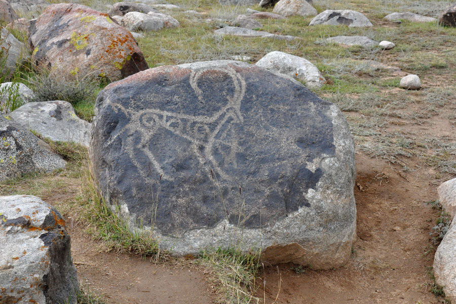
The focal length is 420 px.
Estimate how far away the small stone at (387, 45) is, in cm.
918.0
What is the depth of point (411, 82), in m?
6.762
